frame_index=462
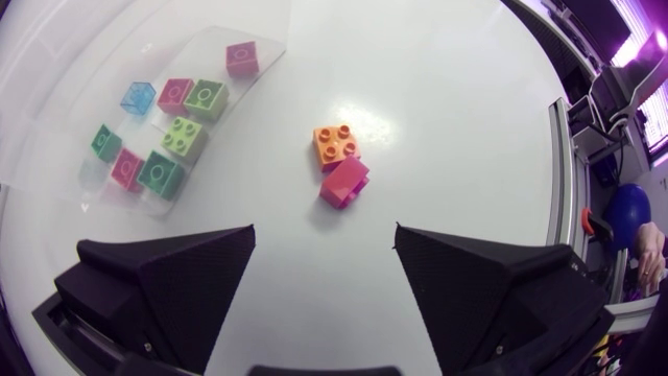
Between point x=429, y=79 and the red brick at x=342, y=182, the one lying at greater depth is point x=429, y=79.
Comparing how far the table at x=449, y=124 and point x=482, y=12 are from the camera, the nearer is the table at x=449, y=124.
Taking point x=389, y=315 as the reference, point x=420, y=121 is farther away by 0.06m.
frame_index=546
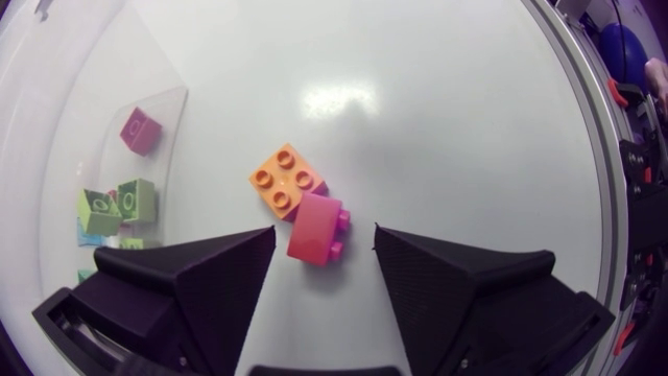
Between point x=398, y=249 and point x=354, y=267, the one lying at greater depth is point x=354, y=267.
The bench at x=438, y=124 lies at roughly 0.14m from the camera.
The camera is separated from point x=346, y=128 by 0.15m.
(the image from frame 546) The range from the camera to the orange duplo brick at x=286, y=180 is 0.13m.
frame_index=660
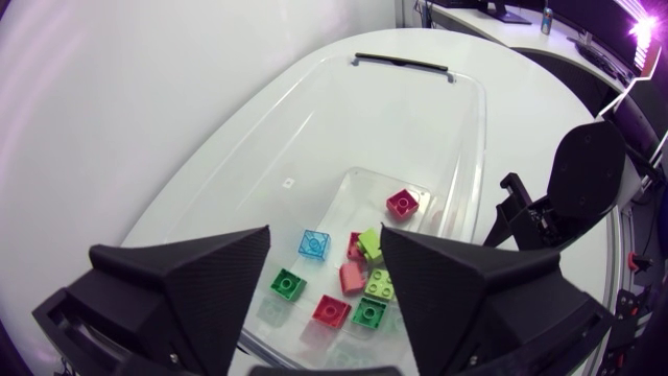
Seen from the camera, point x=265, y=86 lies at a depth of 0.62m.
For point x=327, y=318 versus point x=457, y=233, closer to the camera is point x=457, y=233.
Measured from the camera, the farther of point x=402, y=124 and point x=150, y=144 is point x=150, y=144.
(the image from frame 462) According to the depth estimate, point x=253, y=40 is 0.18m from the camera.
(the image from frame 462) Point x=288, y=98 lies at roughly 0.22m from the camera.
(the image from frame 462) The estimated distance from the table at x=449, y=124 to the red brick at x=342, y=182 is 0.15m.
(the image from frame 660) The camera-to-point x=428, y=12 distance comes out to 1.01m.
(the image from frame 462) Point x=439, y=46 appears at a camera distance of 0.28m.
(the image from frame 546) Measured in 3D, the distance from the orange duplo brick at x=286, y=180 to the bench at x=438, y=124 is 0.11m.
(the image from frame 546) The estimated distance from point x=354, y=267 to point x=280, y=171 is 0.07m.
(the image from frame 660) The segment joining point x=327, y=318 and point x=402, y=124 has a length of 0.24m.
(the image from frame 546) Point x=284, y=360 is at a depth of 0.12m.
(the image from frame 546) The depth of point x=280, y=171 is 0.13m.
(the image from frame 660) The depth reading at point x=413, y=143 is 0.29m.
